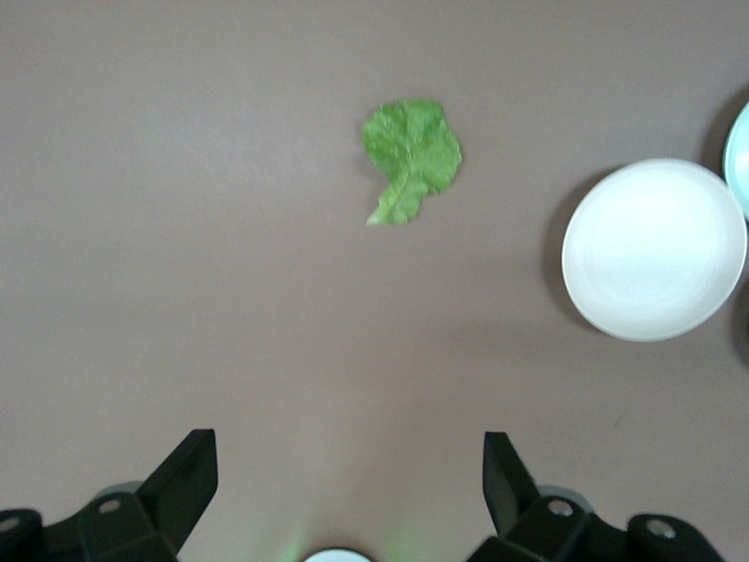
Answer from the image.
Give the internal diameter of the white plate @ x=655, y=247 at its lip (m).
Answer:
0.215
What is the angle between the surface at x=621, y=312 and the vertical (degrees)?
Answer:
75
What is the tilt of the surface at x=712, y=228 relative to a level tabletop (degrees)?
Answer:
18
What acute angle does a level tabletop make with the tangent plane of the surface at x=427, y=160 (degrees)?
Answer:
1
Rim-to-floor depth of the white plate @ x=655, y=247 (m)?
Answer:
0.017
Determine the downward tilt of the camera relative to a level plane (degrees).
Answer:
79
